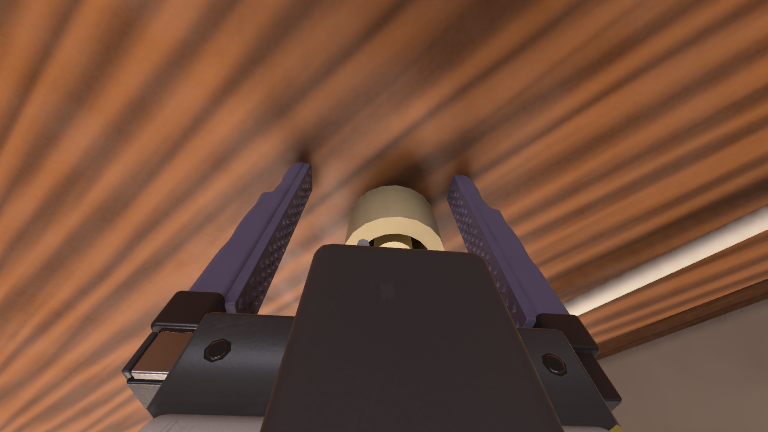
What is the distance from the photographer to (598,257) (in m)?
0.201

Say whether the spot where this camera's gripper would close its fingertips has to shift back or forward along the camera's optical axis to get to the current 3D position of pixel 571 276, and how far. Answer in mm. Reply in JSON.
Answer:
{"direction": "forward", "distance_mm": 44}

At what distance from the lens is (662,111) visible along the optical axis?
0.486 ft

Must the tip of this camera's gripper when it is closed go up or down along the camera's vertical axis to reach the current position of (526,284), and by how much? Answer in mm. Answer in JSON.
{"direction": "down", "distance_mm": 42}

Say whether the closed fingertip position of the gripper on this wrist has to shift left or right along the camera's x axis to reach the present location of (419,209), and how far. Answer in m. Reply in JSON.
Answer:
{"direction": "right", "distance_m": 0.021}

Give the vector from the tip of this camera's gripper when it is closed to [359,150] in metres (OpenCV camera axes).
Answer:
(-0.012, -0.017, -0.009)

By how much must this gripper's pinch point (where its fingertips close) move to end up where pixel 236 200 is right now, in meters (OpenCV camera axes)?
(-0.089, 0.010, 0.007)

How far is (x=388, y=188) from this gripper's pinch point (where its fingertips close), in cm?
0.5

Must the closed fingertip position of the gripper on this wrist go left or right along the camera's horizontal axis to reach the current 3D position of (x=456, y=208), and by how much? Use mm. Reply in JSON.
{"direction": "right", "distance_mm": 40}

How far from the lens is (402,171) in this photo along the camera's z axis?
16.5 centimetres

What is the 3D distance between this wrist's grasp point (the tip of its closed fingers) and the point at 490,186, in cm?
6.5

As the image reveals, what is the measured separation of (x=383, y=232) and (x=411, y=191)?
3.8 centimetres

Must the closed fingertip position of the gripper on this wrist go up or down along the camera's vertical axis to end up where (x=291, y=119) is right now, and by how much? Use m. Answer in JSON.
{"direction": "up", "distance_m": 0.031}

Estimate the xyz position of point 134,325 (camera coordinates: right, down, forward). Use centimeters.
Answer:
(-20.9, 9.2, 23.7)

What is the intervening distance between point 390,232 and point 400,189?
1.37 inches

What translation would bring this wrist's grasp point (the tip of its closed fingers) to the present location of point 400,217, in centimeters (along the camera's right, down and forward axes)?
(0.9, 2.1, -2.7)

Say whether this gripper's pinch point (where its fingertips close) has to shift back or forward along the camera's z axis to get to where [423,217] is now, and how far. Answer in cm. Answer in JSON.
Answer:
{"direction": "back", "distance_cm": 1.9}

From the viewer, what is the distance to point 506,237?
4.47 inches

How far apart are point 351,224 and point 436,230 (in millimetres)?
46

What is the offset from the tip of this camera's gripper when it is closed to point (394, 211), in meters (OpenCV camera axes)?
(0.007, 0.018, -0.023)
